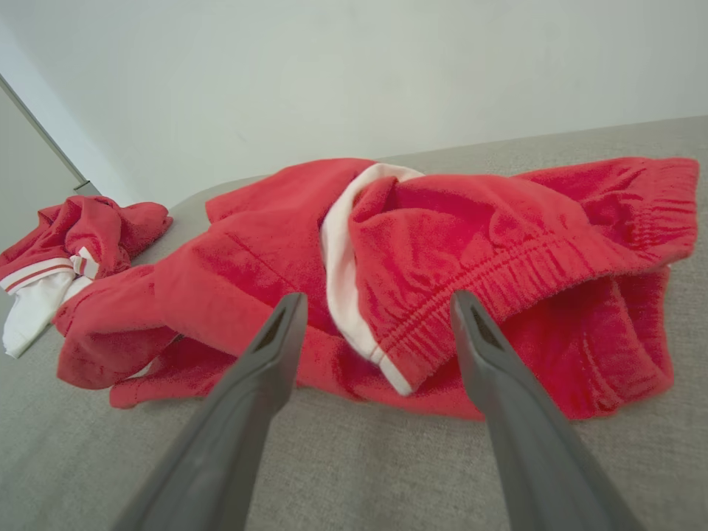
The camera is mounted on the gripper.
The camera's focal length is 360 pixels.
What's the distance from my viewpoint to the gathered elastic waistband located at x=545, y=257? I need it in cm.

Approx. 10.6 cm

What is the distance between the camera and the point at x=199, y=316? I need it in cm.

Approx. 15.5 cm

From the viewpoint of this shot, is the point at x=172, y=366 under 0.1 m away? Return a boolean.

False

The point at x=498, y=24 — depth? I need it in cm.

Approx. 43.9 cm

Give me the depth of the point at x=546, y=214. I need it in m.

Approx. 0.115 m

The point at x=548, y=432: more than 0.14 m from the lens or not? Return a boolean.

False

